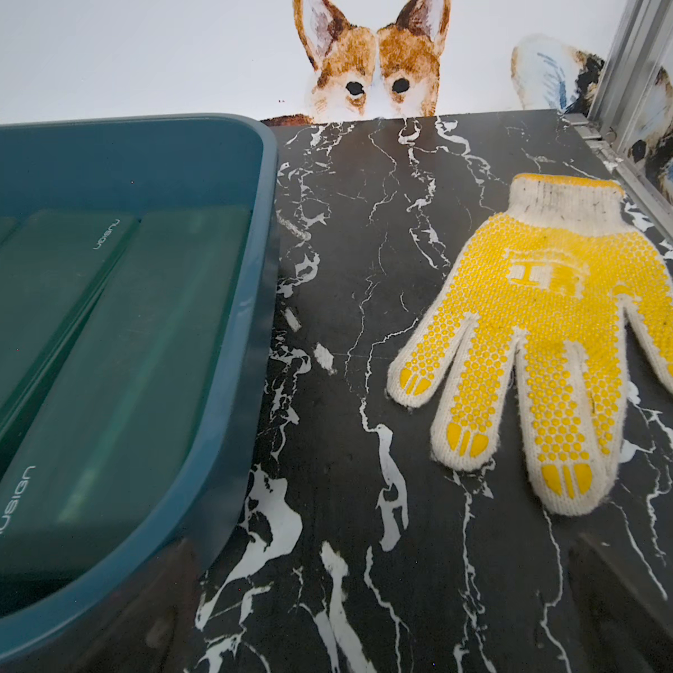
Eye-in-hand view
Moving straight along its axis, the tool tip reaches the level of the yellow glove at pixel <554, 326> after 0.13 m.
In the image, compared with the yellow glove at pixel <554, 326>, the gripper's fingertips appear lower.
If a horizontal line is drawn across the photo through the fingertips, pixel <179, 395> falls above it.
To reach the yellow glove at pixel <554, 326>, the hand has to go right.
